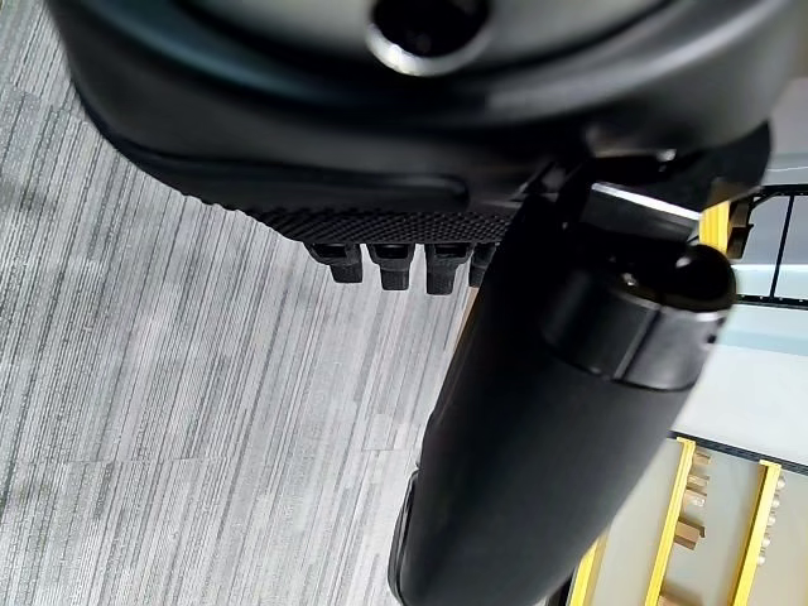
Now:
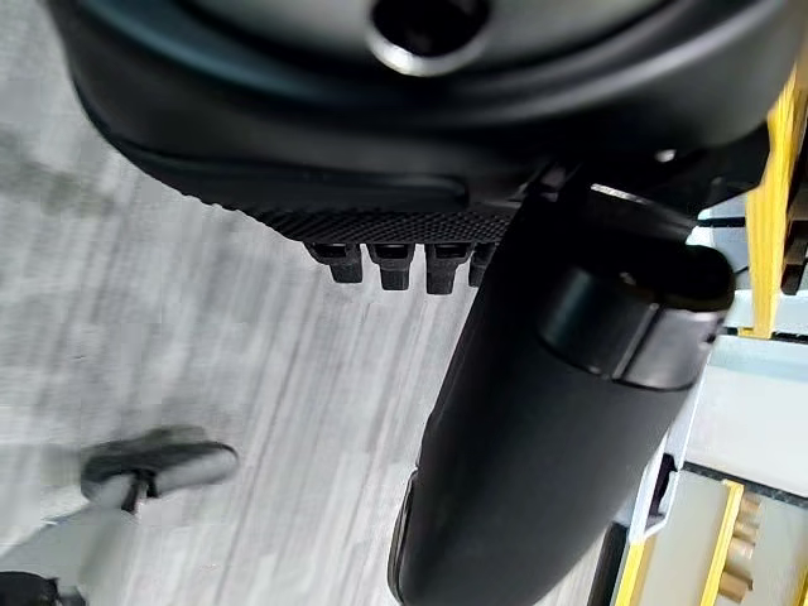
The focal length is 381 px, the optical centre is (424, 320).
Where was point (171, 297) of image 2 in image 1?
[167, 239]
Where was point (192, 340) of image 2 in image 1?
[189, 284]
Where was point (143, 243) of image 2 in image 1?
[139, 183]
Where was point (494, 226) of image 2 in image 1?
on the gripper
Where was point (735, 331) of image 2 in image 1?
hidden
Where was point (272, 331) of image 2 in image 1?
[264, 280]
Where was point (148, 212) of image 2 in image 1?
hidden
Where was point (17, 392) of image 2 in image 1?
[19, 326]
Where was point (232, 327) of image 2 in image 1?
[227, 273]
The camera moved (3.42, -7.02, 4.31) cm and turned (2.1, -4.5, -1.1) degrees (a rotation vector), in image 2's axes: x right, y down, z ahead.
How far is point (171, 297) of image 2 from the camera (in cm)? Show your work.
Same point in image 1: (167, 239)
Lens distortion: small
Without the rotation = (167, 239) rotated by (-2.1, 4.5, 1.1) degrees = (211, 253)
Shift in y = 253 - 297 = -44 px
Pixels from centre = 253 - 320 = -67 px
Depth = (focal length * move down - pixels from centre * move ahead) / shift = (381 * (-7.02) - (-67) * 4.31) / (-44) = (-2674.62 - (-288.77)) / (-44) = -2385.85 / (-44) = 54.2 cm
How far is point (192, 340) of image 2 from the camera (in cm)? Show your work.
Same point in image 1: (189, 284)
Lens distortion: small
Without the rotation = (189, 284) rotated by (-2.1, 4.5, 1.1) degrees = (230, 295)
Shift in y = 295 - 340 = -45 px
Pixels from centre = 295 - 320 = -25 px
Depth = (focal length * move down - pixels from centre * move ahead) / shift = (381 * (-7.02) - (-25) * 4.31) / (-45) = (-2674.62 - (-107.75)) / (-45) = -2566.87 / (-45) = 57.0 cm
